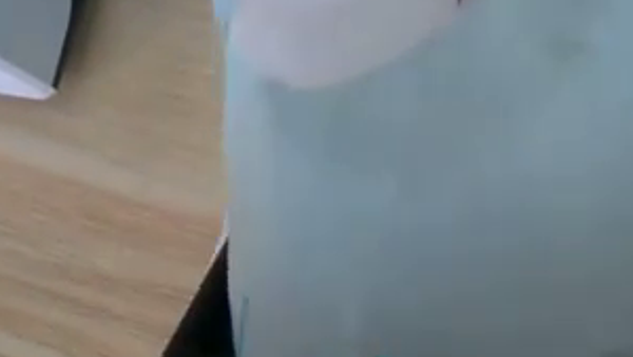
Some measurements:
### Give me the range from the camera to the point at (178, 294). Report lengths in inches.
~6.6 inches

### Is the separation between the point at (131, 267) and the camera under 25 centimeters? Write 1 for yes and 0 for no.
1

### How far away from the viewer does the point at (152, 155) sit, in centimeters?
~17.3 centimeters

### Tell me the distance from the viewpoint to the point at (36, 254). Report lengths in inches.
~7.0 inches

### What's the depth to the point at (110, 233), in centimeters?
~17.3 centimeters

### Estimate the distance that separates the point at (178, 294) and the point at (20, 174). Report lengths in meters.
~0.051 meters

